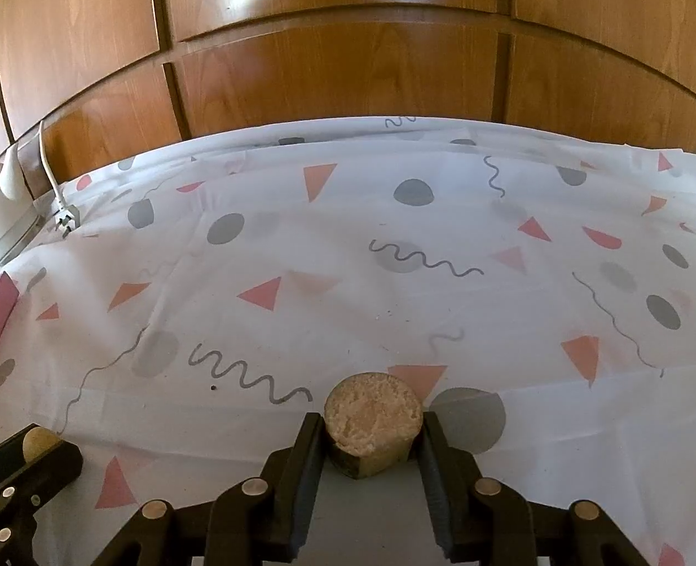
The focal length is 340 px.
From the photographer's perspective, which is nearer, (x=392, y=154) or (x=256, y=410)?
(x=256, y=410)

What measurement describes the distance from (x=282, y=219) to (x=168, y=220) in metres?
0.107

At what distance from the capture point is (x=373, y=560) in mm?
79

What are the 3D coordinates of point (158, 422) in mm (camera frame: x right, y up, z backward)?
(-85, -58, -124)

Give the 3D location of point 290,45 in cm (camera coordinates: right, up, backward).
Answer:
(-6.9, 27.1, -31.1)

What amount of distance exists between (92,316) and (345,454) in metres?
0.196

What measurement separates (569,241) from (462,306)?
11.4 centimetres

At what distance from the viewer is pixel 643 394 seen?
0.109 metres

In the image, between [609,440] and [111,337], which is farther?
[111,337]

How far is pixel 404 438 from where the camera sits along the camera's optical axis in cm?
9.7

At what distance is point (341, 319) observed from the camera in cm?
16.3

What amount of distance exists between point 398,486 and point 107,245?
11.37 inches

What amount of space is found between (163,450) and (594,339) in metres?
0.209

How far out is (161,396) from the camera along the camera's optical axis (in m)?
0.134

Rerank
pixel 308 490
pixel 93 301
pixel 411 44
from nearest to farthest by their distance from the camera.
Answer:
pixel 308 490, pixel 93 301, pixel 411 44

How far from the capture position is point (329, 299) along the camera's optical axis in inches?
6.84

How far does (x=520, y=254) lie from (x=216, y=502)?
7.98 inches

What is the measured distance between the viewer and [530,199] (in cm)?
23.3

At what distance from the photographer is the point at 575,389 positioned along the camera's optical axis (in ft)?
0.387

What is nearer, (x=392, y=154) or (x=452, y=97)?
(x=392, y=154)

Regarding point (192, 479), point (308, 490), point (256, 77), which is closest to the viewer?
point (308, 490)

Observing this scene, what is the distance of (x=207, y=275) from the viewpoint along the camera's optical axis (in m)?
0.201

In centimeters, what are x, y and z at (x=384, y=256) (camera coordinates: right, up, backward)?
(2.1, 1.6, -19.8)
